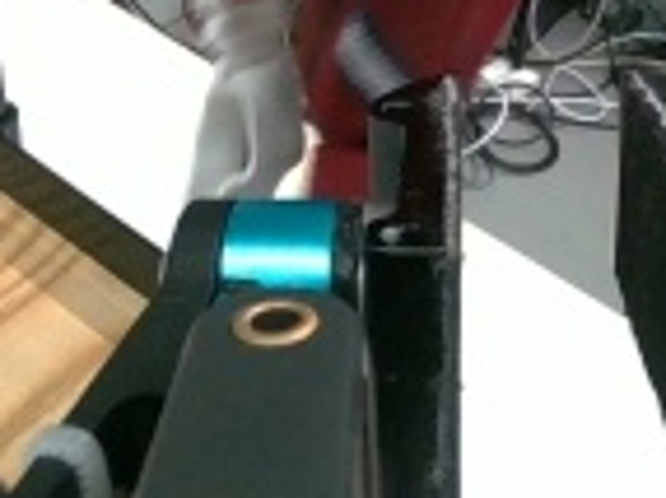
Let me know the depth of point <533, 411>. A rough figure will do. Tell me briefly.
269 millimeters.
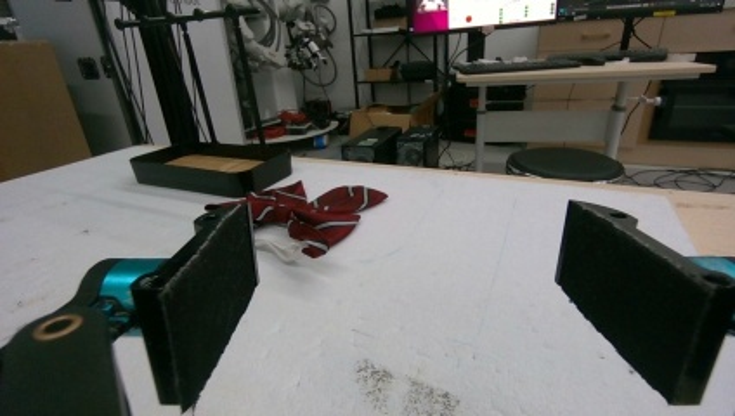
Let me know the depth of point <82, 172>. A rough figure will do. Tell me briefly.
553 millimeters.
